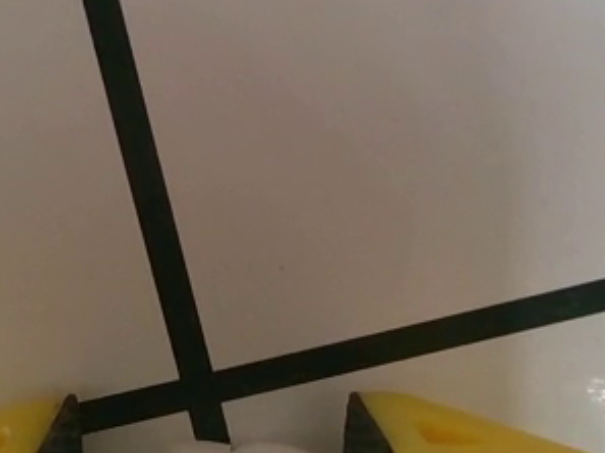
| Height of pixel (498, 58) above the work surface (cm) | 0.0 |
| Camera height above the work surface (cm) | 8.9 |
